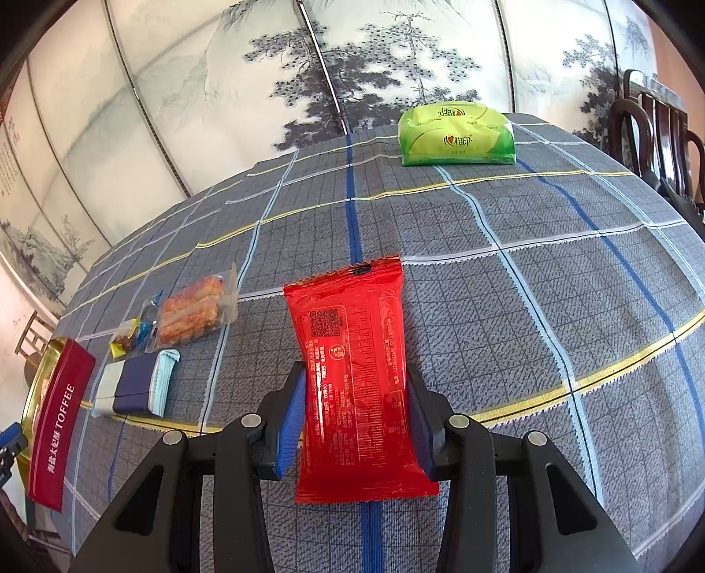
larger camera distance point (x=354, y=172) or the green tissue pack located at (x=456, y=135): point (x=354, y=172)
point (x=169, y=497) compared to the red snack pack located at (x=357, y=379), nearer: point (x=169, y=497)
point (x=300, y=413) range from camera: 9.4 cm
distant one of point (x=213, y=207), point (x=542, y=422): point (x=213, y=207)
